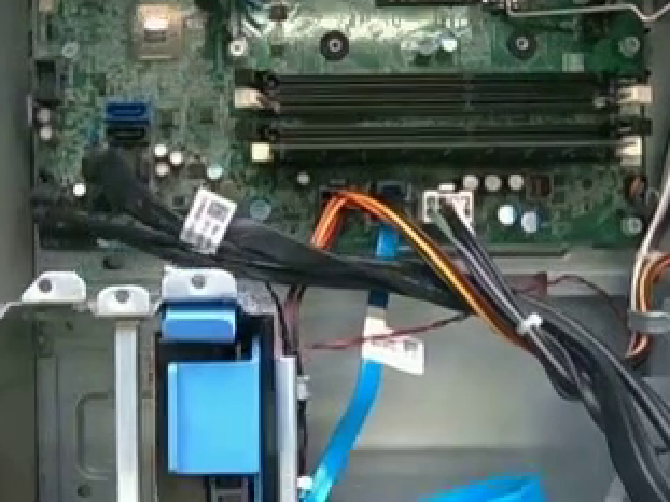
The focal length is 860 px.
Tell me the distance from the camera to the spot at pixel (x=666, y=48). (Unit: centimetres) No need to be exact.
36 cm.

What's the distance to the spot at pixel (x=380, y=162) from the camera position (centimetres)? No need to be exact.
34 cm.

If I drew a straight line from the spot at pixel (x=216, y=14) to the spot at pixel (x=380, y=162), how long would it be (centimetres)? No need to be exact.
8 cm.

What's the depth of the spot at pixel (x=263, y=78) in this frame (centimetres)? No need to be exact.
33 cm.

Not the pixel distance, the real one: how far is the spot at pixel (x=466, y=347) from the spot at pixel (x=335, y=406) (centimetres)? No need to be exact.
6 cm.

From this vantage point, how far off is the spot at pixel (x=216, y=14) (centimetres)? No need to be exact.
32 cm.

